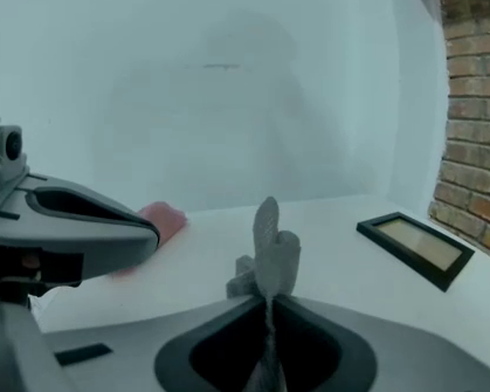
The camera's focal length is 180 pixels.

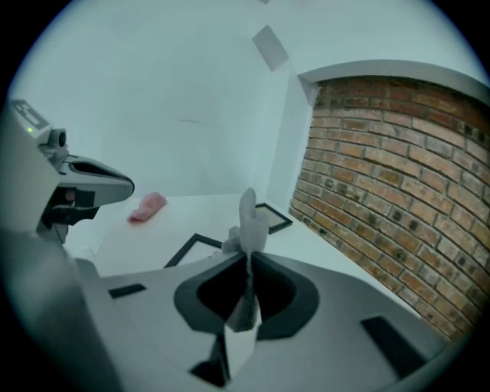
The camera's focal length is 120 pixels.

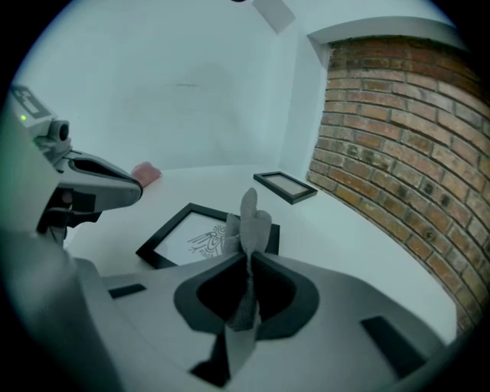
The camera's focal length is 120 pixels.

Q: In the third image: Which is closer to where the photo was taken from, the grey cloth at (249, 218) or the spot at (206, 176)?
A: The grey cloth at (249, 218) is nearer.
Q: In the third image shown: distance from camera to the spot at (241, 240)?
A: Depth: 4.4 in.
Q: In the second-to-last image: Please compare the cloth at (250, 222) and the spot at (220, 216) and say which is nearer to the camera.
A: Should be the cloth at (250, 222).
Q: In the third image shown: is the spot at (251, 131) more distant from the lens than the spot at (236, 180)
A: yes
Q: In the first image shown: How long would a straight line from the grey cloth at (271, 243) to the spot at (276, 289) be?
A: approx 1.2 in
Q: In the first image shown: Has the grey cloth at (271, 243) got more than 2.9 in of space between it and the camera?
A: yes
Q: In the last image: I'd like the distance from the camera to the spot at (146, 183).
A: Close to 9.3 in.
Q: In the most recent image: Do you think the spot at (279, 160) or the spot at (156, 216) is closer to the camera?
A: The spot at (156, 216), it seems.
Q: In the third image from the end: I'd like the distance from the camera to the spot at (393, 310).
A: Looks like 4.1 in.
